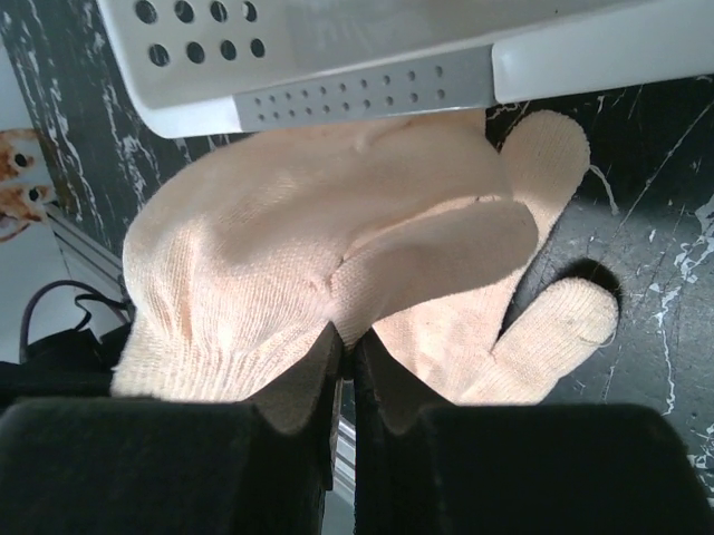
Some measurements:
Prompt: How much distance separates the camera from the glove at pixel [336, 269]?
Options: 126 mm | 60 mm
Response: 126 mm

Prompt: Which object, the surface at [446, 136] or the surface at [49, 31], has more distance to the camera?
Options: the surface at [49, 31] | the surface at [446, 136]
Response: the surface at [49, 31]

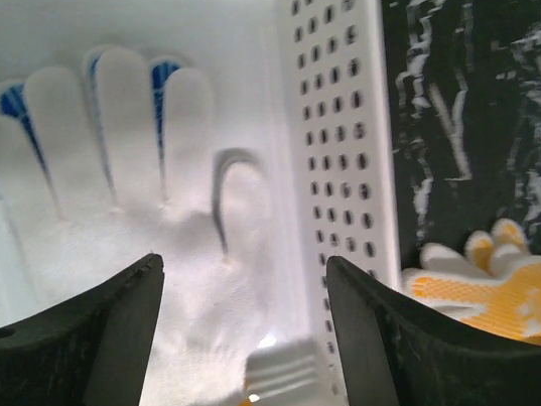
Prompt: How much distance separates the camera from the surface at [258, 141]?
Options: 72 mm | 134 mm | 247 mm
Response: 247 mm

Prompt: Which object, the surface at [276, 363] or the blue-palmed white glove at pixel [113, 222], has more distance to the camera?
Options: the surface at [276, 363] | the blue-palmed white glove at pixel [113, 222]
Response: the surface at [276, 363]

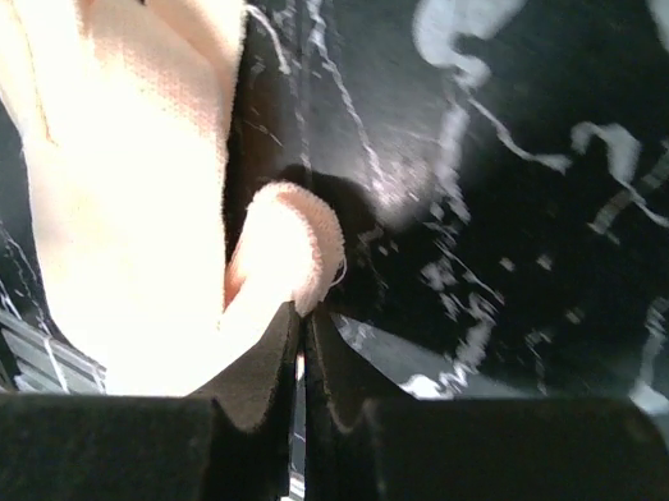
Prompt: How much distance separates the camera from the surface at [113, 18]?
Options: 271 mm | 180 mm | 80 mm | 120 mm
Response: 120 mm

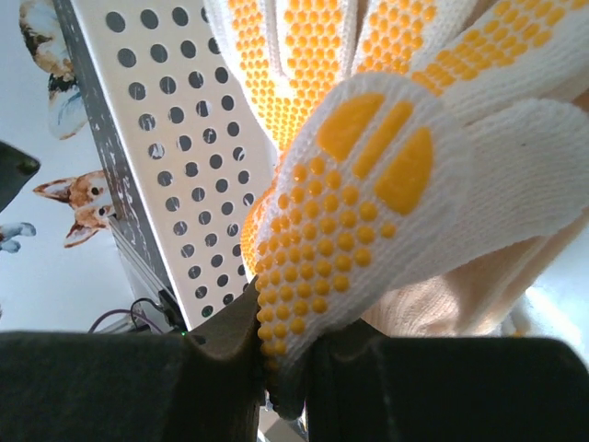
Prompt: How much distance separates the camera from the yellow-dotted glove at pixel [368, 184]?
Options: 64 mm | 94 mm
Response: 64 mm

